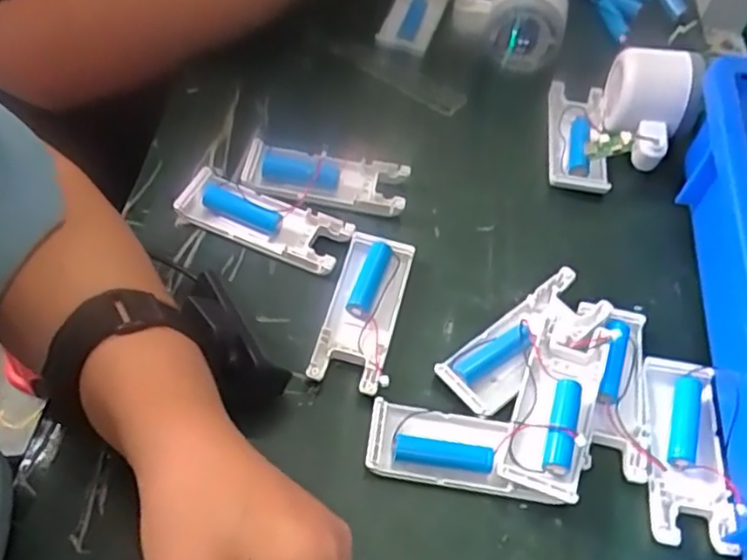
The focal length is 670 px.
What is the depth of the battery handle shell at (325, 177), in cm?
44.2
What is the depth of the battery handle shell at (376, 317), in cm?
39.0
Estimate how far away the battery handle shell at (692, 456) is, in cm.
35.6
